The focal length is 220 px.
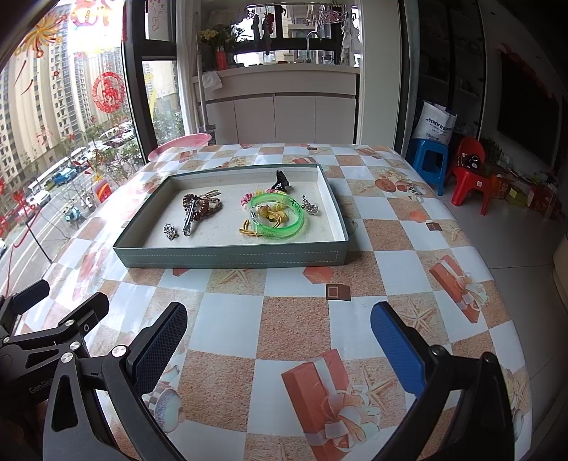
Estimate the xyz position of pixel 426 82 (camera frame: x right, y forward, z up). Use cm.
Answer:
(115.5, 105.0, 125.2)

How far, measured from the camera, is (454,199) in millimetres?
1315

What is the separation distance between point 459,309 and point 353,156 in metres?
0.42

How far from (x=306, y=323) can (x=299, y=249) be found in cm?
7.4

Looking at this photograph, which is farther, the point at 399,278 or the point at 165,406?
the point at 399,278

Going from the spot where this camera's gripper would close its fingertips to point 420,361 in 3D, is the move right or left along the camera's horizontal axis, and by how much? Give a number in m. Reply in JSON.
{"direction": "right", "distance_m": 0.047}

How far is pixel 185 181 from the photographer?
0.38 m

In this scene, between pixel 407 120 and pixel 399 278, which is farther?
pixel 407 120

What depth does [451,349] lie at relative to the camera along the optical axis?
144 mm

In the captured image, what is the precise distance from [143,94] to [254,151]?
1.03 m

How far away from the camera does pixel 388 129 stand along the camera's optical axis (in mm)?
1206

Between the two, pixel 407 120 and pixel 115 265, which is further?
pixel 407 120

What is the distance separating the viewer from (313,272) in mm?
233

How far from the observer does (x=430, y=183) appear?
143.7cm

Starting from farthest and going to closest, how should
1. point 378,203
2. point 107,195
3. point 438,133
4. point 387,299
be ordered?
point 438,133 > point 107,195 > point 378,203 > point 387,299

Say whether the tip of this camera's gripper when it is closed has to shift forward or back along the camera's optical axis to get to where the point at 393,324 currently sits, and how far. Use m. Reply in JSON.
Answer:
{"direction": "back", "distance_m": 0.052}

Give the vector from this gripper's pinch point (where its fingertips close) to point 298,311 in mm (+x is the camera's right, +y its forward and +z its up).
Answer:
(18, 70, -29)

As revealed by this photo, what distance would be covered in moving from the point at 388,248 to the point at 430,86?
1.83 meters

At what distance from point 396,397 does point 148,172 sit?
636 millimetres

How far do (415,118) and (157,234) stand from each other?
1.71 meters

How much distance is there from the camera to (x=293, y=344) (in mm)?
175

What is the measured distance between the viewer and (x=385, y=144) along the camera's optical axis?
1285mm

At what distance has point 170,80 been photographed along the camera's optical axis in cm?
114.7

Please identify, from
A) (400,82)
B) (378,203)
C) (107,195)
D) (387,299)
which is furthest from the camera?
(400,82)

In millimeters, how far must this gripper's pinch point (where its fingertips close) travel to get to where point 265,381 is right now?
79

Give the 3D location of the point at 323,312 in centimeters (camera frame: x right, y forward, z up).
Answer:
(4.3, 19.6, -6.7)

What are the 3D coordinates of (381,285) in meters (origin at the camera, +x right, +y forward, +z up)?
(0.111, 0.213, -0.047)
